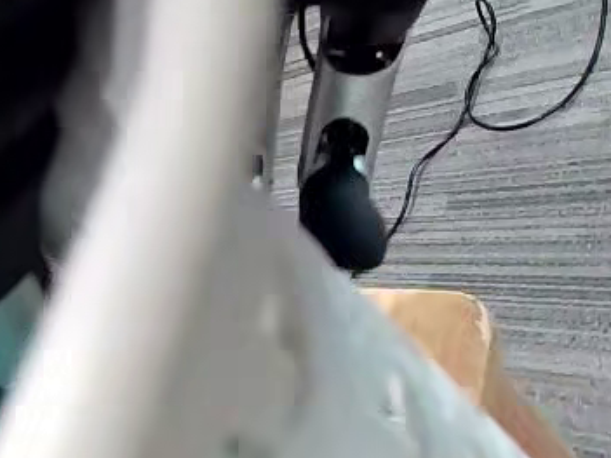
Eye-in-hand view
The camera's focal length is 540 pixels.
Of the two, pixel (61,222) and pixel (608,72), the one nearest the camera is pixel (61,222).
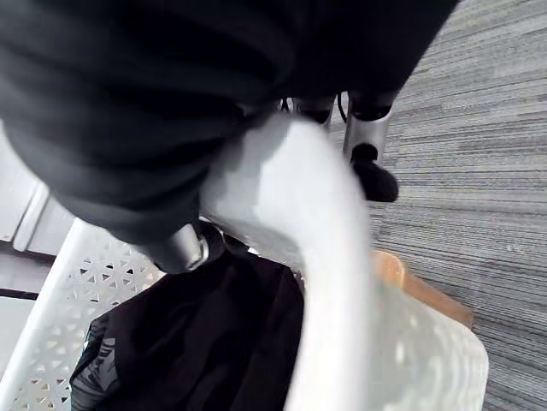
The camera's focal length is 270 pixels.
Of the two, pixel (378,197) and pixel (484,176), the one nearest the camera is pixel (378,197).
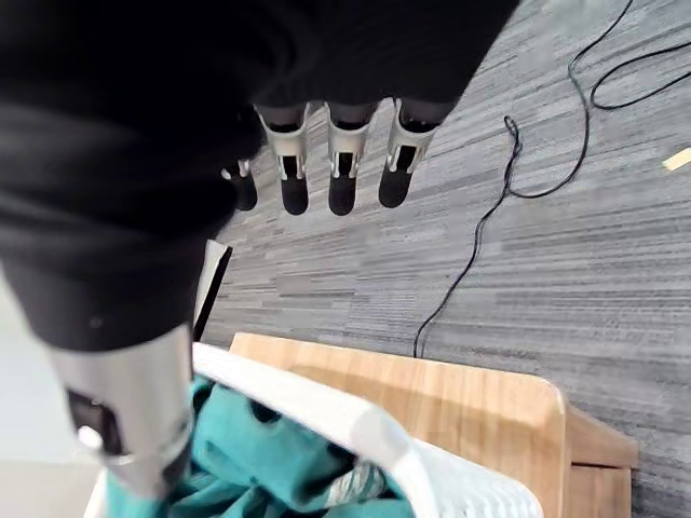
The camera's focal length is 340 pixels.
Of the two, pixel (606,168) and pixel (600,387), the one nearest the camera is pixel (600,387).
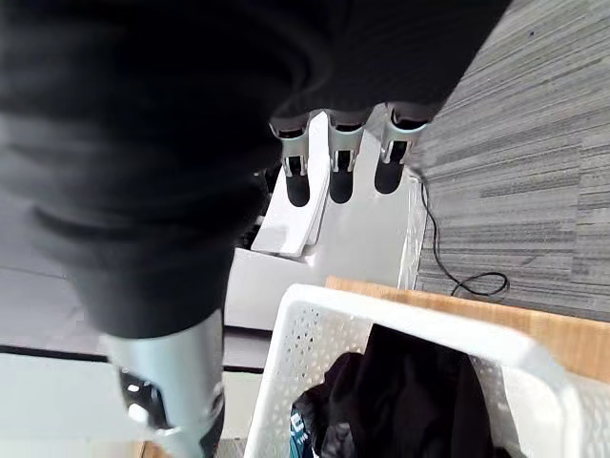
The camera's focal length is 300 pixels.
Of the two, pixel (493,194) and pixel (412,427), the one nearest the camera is pixel (412,427).
